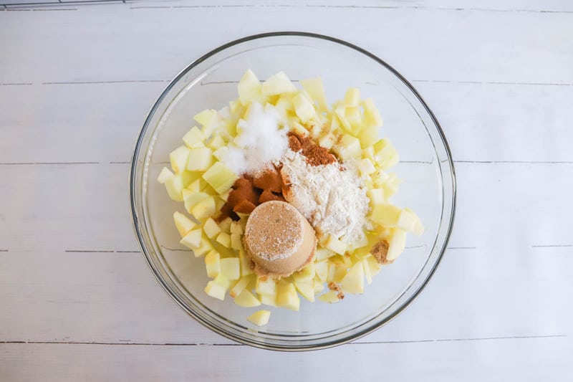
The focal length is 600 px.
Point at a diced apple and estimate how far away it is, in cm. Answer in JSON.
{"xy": [278, 84], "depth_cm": 50.5}
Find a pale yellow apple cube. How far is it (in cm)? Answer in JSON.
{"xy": [220, 177], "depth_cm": 48.9}
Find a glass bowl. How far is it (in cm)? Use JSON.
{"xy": [336, 78], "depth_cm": 55.7}
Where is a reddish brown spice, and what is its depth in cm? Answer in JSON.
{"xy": [310, 150], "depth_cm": 49.9}
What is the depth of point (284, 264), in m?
0.47
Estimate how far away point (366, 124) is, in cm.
51.5
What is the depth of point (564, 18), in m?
0.60
